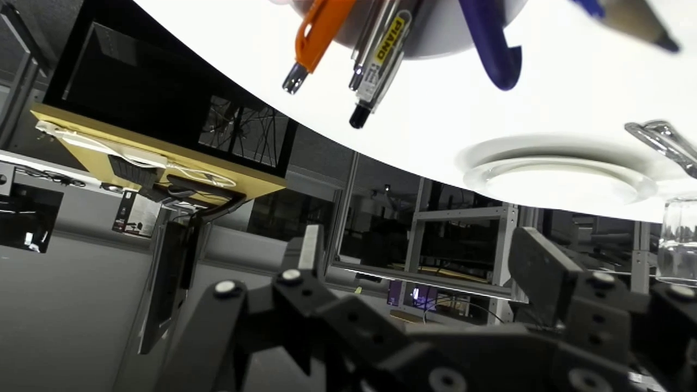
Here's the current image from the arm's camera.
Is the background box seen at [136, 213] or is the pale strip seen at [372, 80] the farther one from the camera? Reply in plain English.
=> The background box is more distant.
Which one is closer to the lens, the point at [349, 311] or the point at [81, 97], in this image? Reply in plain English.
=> The nearer one is the point at [349, 311].
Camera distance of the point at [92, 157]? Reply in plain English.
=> About 1234 mm from the camera.
